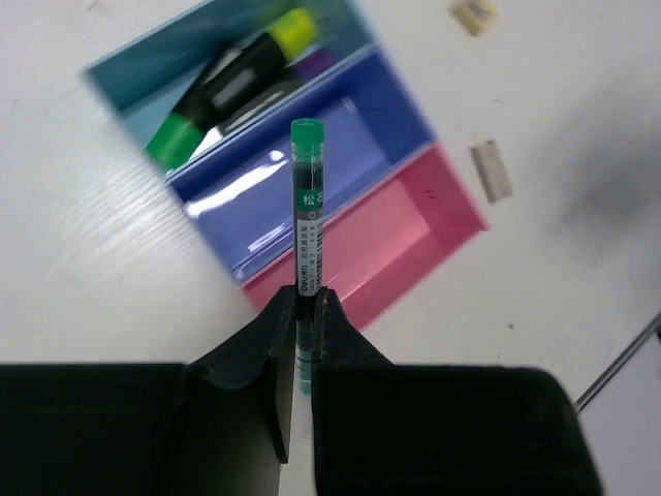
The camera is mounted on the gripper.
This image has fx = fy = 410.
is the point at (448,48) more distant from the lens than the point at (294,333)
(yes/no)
yes
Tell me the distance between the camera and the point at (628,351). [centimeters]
roughly 42.7 cm
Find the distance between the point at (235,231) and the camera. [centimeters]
roughly 31.2 cm
